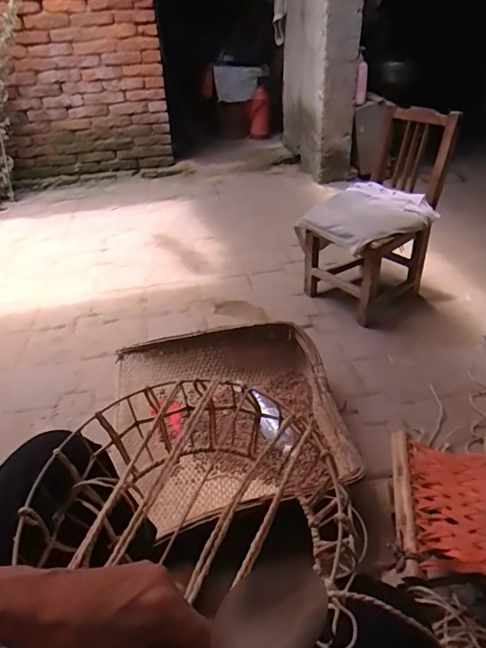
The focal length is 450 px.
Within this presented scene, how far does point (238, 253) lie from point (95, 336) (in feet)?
2.50

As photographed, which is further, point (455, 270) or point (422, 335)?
point (455, 270)

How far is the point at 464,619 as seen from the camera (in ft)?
2.45

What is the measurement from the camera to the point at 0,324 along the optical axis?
5.455 feet

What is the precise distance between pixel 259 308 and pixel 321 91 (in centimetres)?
162.2

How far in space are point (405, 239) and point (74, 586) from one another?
141.8 cm

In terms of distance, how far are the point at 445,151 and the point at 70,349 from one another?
1380mm

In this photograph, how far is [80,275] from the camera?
198.4cm

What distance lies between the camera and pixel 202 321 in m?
1.68

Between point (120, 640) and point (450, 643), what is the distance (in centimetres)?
68.1

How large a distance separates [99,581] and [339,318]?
4.635 feet

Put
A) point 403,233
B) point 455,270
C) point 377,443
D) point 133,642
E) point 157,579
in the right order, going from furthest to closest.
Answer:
point 455,270 > point 403,233 > point 377,443 > point 157,579 > point 133,642

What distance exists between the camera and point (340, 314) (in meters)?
1.64

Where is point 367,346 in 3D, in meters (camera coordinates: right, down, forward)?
(0.401, 0.073, 1.458)

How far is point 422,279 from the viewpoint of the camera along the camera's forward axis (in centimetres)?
175.2

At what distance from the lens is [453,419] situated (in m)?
1.20

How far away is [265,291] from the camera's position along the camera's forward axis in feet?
5.93

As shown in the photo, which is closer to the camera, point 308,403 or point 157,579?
point 157,579

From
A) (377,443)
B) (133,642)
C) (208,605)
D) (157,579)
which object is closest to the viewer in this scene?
(133,642)

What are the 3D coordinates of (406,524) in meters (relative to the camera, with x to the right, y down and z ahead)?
(0.267, 0.327, 0.743)

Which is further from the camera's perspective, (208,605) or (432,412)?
(432,412)

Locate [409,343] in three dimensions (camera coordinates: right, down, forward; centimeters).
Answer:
(54.6, 6.2, 148.8)

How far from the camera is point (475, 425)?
1.18m
